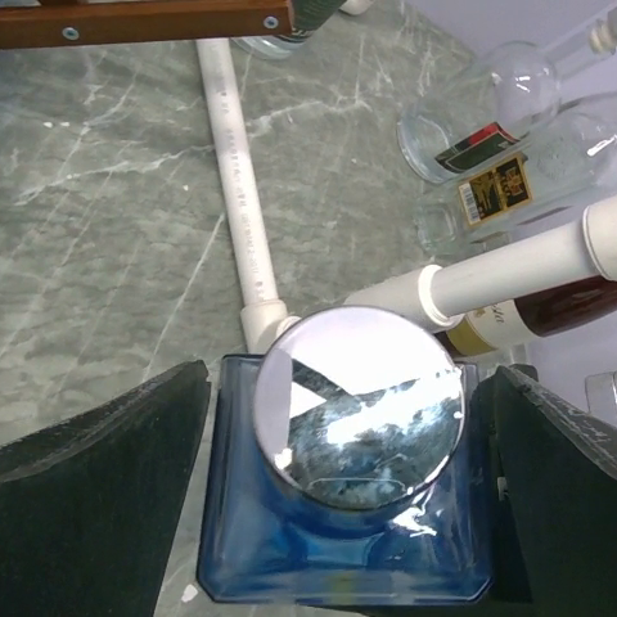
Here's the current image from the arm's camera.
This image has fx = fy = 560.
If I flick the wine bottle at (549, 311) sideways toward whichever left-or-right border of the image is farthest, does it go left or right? Left.
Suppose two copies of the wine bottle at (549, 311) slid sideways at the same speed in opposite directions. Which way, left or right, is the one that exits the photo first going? Right.
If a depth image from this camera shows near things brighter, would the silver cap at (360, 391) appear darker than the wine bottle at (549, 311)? No.
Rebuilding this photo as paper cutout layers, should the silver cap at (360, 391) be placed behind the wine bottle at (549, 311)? No.
